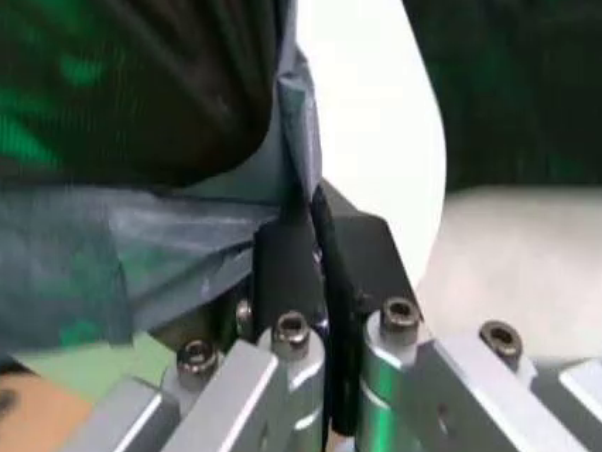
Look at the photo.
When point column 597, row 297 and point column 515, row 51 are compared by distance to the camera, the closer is point column 515, row 51.
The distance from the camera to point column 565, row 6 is thirty-four centimetres.
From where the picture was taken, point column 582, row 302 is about forty-five centimetres away.
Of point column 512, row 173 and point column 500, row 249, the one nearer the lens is point column 512, row 173.
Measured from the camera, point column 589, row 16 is thirty-four centimetres away.
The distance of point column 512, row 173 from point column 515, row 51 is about eight centimetres.
